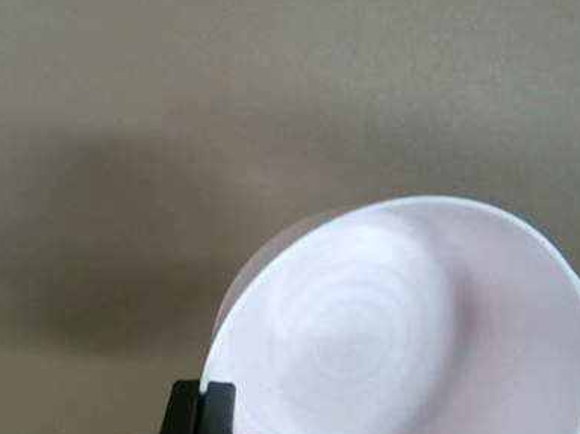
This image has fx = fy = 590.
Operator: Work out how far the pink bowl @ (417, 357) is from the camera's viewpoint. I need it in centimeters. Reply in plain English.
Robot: Roughly 21.4 cm.
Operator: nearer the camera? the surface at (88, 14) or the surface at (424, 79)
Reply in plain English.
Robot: The surface at (88, 14), I think.
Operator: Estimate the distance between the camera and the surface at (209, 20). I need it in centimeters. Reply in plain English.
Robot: Approximately 27.8 cm.
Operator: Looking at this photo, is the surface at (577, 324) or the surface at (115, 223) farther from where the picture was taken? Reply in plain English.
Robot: The surface at (115, 223) is further away.
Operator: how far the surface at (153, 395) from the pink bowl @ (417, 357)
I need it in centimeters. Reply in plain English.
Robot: Best guess: 16.6 cm.
